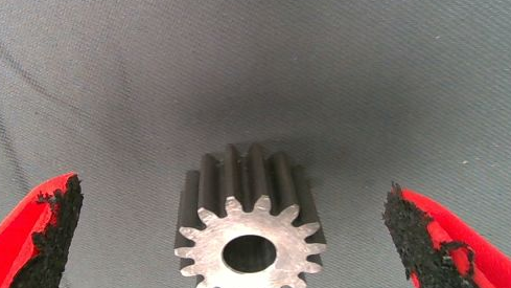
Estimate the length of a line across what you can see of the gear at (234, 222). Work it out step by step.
True size ≈ 4.1 cm
Opposite edges: (180, 215), (321, 234)
Size in the image = √((321 − 180)² + (234 − 215)²) = 142 px
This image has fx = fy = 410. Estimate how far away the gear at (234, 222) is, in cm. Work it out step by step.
Distance = focal length × true size / size in the image = 410 × 4.1 / 142 = 11.8 cm
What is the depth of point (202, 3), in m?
0.11
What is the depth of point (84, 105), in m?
0.13
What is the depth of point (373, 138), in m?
0.13
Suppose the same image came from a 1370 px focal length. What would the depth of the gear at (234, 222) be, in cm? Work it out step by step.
Distance = focal length × true size / size in the image = 1370 × 4.1 / 142 = 39.6 cm
